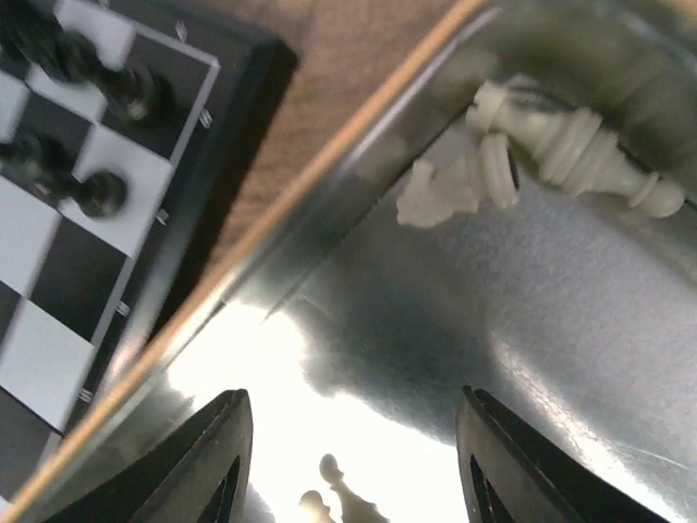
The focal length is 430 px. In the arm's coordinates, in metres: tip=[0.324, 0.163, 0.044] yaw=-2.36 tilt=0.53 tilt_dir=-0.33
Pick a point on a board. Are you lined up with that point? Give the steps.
Board: pixel (88, 283)
Where the gripper would land: (378, 383)
Error right in the picture ≈ -0.091 m
Error up in the picture ≈ 0.029 m
Picture right, in the arm's axes = (cos(yaw), sin(yaw)) = (cos(-2.36), sin(-2.36)) = (-0.710, -0.704)
Picture up, in the arm's axes = (-sin(yaw), cos(yaw)) = (0.704, -0.710)
Move = error right × picture right + error up × picture up = -0.091 × (-0.710, -0.704) + 0.029 × (0.704, -0.710) = (0.085, 0.043) m
Goal = tip + move = (0.324, 0.163) + (0.085, 0.043) = (0.409, 0.206) m
Distance to move = √(0.085² + 0.043²) = 0.095 m
Lined up (within 0.02 m)? 0.095 ≥ 0.02, so no
